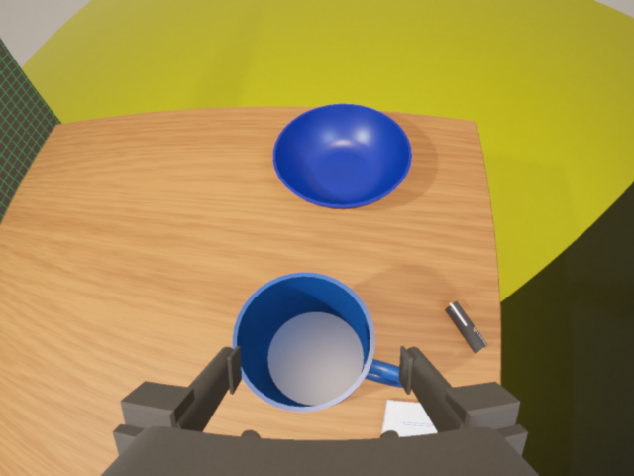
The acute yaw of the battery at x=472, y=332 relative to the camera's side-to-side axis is 61°.
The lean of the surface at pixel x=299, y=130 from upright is 29°.
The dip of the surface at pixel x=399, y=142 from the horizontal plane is 63°.
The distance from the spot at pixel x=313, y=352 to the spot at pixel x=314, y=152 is 220 mm.
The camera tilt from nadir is 28°.
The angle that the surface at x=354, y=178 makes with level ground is 0°.
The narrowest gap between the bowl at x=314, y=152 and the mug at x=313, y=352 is 84 mm.
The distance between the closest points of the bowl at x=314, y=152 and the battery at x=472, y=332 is 114 mm.
